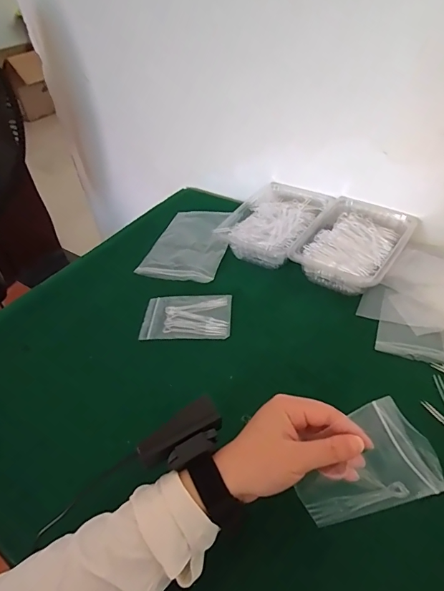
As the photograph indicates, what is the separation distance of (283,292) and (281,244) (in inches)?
2.86

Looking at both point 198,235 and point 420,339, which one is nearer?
point 420,339

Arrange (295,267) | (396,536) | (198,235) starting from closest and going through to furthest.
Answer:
(396,536) → (295,267) → (198,235)

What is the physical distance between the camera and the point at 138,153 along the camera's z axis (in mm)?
1047

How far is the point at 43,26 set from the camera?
0.804 metres

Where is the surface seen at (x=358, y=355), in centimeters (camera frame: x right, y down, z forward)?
(16.3, 7.1, 48.2)

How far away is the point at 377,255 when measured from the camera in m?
0.554

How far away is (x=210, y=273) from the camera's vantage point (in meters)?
0.610

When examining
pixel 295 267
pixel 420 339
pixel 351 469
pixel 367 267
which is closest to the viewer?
pixel 351 469

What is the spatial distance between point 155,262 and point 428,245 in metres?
0.412

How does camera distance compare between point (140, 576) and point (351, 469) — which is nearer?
point (140, 576)

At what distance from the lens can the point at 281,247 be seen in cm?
58.1

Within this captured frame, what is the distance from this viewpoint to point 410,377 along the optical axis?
45.5 centimetres

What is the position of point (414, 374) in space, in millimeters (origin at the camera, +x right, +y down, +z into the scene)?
(217, 89, 456)

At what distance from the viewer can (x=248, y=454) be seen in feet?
1.038

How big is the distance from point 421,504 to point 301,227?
0.383m

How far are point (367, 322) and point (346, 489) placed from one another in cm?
23.8

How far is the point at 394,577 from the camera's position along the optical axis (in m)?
0.410

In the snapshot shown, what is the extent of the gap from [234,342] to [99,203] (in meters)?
0.732

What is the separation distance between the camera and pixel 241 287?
0.592 metres

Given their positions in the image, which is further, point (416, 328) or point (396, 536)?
point (416, 328)

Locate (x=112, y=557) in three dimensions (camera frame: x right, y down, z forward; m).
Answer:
(-0.078, 0.187, 0.288)

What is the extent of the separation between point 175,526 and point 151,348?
0.258 meters
